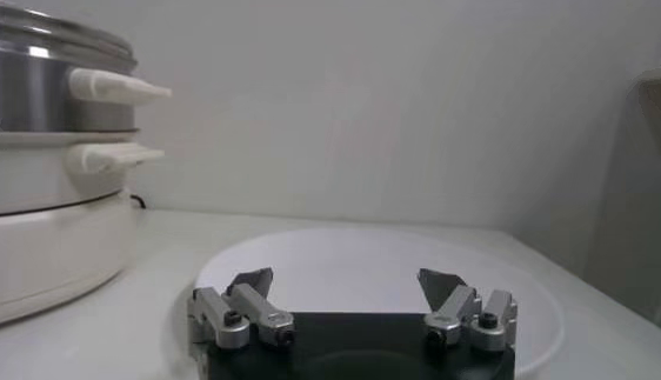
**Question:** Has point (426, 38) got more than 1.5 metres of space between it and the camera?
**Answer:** no

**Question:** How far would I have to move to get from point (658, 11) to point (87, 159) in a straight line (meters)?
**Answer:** Roughly 0.821 metres.

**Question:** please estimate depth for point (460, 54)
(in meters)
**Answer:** It's about 0.626 metres away.

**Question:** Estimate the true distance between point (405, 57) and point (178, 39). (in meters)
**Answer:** Just about 0.376 metres.

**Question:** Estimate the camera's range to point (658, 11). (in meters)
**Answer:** Depth: 0.610 metres.

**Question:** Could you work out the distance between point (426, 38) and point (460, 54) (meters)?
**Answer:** About 0.062 metres, straight-line.

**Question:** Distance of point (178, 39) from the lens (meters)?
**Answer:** Looks like 0.630 metres.

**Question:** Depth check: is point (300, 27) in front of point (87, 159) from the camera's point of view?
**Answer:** no

